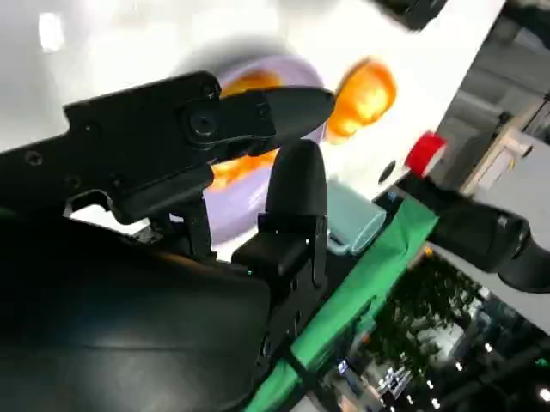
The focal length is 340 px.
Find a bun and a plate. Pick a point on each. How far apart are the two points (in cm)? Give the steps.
Bun: at (365, 93), depth ≈ 36.7 cm
Plate: at (235, 201), depth ≈ 35.3 cm
Difference across the image ≈ 18.3 cm
Depth difference = 36.7 − 35.3 = 1.4 cm
Distance = √(difference across the image² + depth difference²) = √(18.3² + 1.4²) = 18.4 cm
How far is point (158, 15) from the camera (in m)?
0.192
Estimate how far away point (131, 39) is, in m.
0.188
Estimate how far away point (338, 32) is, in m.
0.316
